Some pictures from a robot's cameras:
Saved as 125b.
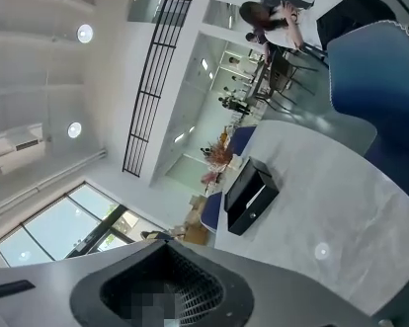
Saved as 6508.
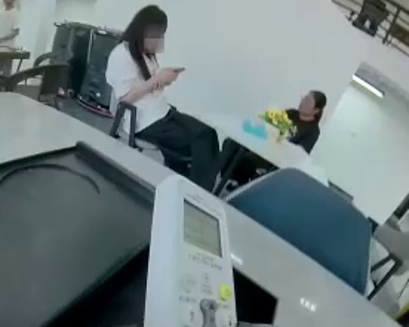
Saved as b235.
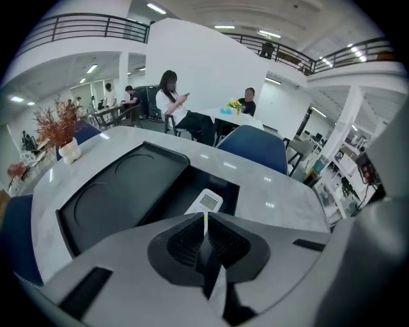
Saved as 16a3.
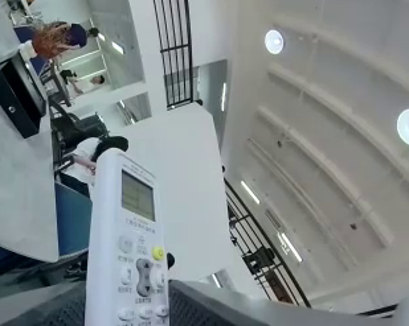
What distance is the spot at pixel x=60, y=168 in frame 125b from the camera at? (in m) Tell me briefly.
Roughly 3.24 m from the viewpoint.
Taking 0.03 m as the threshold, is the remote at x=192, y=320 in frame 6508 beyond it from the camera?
Yep
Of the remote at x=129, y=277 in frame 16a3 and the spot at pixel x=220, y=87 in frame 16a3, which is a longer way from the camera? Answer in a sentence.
The spot at pixel x=220, y=87 in frame 16a3 is further away.
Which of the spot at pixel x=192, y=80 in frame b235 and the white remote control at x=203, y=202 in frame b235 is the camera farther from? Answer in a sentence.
It would be the spot at pixel x=192, y=80 in frame b235.
